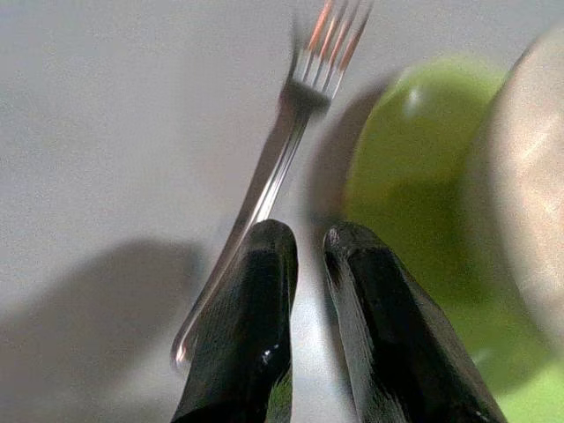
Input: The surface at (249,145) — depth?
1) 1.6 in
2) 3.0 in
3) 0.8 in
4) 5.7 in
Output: 4) 5.7 in
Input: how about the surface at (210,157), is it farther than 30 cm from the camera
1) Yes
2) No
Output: 2) No
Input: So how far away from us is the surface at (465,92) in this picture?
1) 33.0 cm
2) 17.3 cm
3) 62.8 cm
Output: 2) 17.3 cm
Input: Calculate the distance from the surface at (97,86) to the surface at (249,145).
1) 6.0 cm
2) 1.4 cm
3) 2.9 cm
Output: 1) 6.0 cm
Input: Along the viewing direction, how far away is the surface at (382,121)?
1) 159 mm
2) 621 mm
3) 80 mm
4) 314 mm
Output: 1) 159 mm
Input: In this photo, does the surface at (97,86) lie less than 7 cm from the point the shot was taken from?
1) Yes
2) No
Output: 2) No
